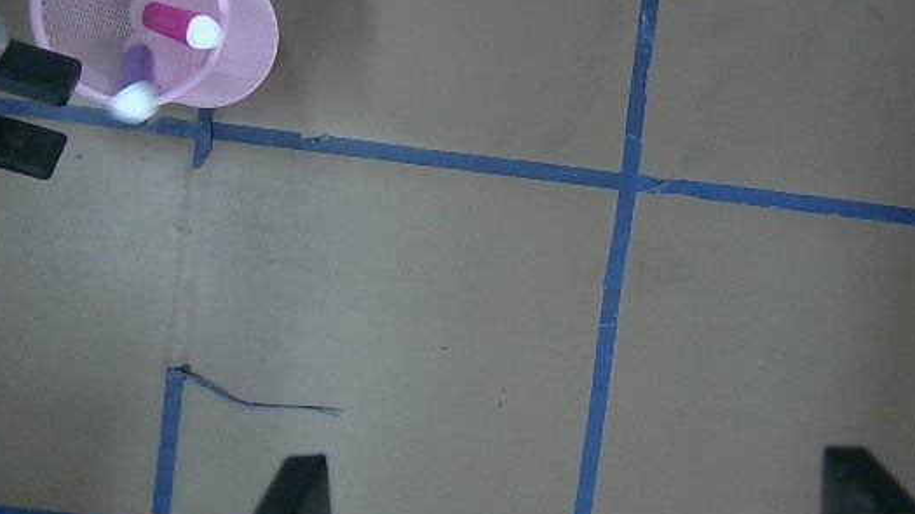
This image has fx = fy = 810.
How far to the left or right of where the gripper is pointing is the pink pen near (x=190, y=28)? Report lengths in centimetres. 14.9 cm left
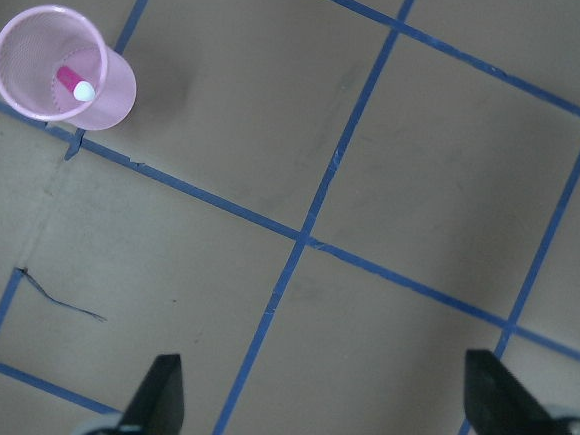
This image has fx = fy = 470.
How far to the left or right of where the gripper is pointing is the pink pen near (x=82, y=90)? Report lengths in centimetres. 16.4 cm left
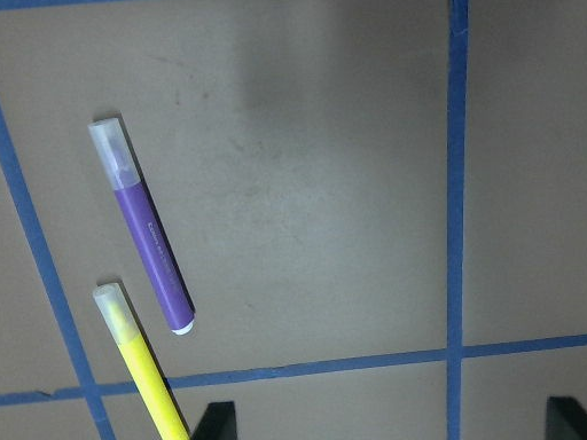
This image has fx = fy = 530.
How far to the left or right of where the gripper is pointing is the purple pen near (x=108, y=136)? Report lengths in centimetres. 13.8 cm left
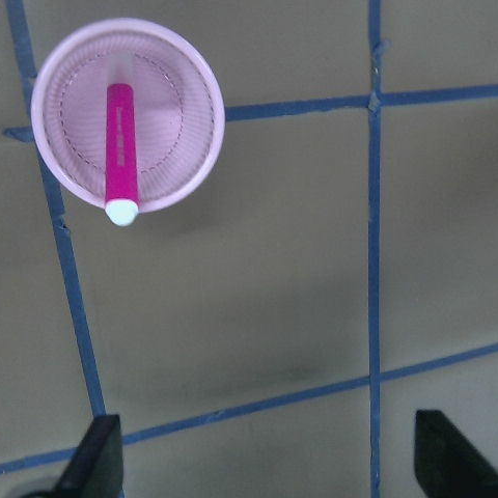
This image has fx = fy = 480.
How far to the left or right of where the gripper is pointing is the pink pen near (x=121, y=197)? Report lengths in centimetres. 6.2 cm left
